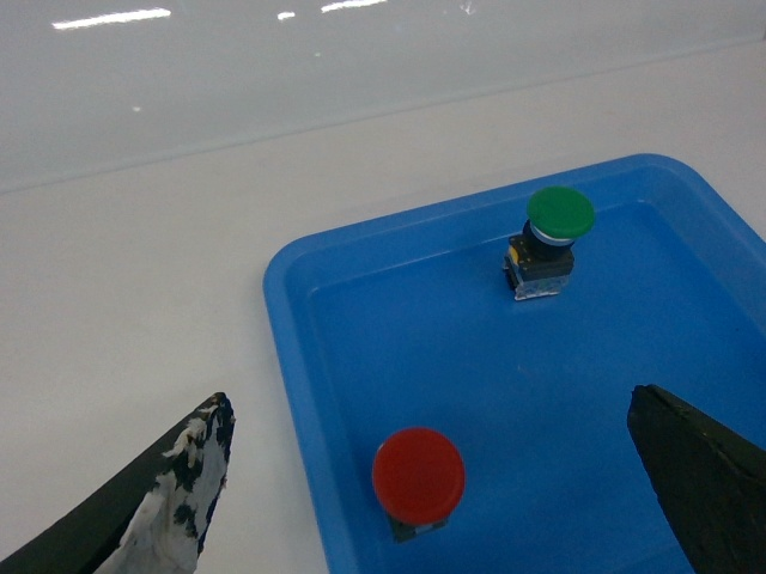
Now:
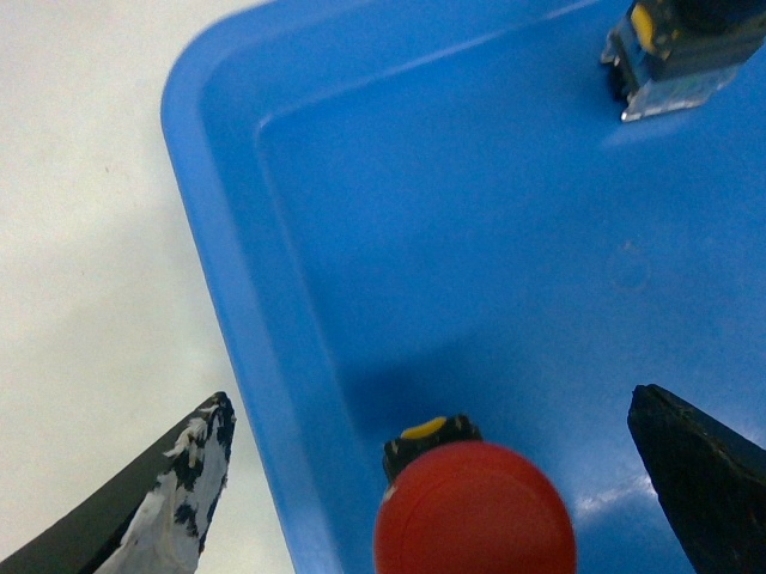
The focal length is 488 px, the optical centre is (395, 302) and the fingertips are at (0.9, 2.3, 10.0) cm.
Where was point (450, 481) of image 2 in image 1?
[412, 441]
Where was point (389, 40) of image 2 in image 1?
[386, 253]
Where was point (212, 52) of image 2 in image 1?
[295, 251]
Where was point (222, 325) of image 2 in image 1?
[289, 392]
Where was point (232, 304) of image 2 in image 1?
[294, 381]
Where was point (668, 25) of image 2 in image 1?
[525, 255]
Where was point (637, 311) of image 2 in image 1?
[526, 405]
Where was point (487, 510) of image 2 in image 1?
[426, 457]
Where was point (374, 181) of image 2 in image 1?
[374, 325]
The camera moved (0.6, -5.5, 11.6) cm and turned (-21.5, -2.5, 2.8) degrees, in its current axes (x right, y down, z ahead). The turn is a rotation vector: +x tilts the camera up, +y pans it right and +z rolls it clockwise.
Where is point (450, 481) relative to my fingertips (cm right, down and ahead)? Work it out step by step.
Same point in image 1: (412, 441)
Lens distortion: small
Corrected for the turn = (412, 441) rotated by (21.5, 2.5, -2.8) degrees = (435, 253)
Shift in y = 253 - 481 = -228 px
Pixels from centre = 253 - 302 = -49 px
Depth = (focal length * move down - pixels from centre * move ahead) / shift = (488 * (-5.5) - (-49) * 11.6) / (-228) = (-2684 - (-568.4)) / (-228) = -2115.6 / (-228) = 9.3 cm
Right of the camera = (x - centre x) * depth / focal length = (450 - 395) * 9.3 / 488 = 1.0 cm
Down from the camera = (y - centre y) * depth / focal length = (481 - 302) * 9.3 / 488 = 3.4 cm
Offset = (right, down, depth) - fingertips = (1.0, 3.4, 9.3) - (0.9, 2.3, 10.0) = (0.1, 1.1, -0.7) cm
Is that point where the fingertips would close? yes
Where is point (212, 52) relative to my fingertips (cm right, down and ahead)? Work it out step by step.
Same point in image 1: (295, 251)
Lens distortion: small
Corrected for the turn = (295, 251) rotated by (21.5, 2.5, -2.8) degrees = (299, 55)
Shift in x = 299 - 212 = 87 px
Pixels from centre = 299 - 395 = -96 px
Depth = (focal length * move right - pixels from centre * move ahead) / shift = (488 * 0.6 - (-96) * 11.6) / 87 = (292.8 - (-1113.6)) / 87 = 1406.4 / 87 = 16.2 cm
Right of the camera ~ -6.1 cm
Down from the camera ~ -8.5 cm
Offset = (right, down, depth) - fingertips = (-6.1, -8.5, 16.2) - (0.9, 2.3, 10.0) = (-7.0, -10.8, 6.2) cm
Is that point where the fingertips would close? no
